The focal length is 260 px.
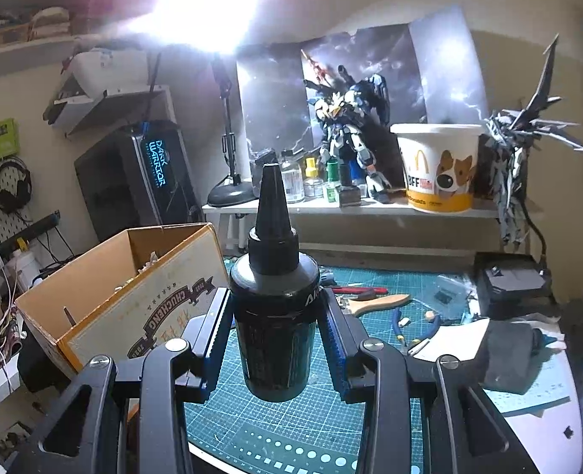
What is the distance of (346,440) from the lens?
0.713ft

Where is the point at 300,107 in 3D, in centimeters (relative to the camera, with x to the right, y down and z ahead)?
(2.6, -31.2, 57.9)

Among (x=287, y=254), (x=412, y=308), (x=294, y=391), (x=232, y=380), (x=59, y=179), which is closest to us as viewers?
(x=287, y=254)

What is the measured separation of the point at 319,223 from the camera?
0.628m

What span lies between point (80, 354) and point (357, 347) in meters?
0.286

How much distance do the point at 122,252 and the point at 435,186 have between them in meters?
0.657

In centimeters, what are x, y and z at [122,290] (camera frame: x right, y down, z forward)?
(-20.3, 6.7, 26.5)

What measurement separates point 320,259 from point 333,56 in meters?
0.486

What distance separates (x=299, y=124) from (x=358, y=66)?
0.205 metres

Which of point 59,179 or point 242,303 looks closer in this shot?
point 242,303

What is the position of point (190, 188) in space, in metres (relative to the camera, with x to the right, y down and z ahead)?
(-0.296, -0.143, 0.723)

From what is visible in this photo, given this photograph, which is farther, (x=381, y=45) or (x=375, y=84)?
(x=381, y=45)

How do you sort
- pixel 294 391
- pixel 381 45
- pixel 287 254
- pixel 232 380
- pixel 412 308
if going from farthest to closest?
pixel 381 45 → pixel 412 308 → pixel 232 380 → pixel 294 391 → pixel 287 254

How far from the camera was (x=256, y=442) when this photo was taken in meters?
0.225

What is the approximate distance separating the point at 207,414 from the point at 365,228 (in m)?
0.488

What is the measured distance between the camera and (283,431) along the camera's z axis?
238 millimetres

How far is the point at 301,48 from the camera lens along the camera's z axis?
52.9cm

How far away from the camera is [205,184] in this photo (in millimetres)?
785

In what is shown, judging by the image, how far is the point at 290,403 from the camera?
27.6cm

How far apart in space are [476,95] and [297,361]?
526 mm

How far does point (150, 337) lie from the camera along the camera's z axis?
30.2 cm

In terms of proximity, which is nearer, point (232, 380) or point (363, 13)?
point (232, 380)

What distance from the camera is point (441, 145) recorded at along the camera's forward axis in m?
0.331
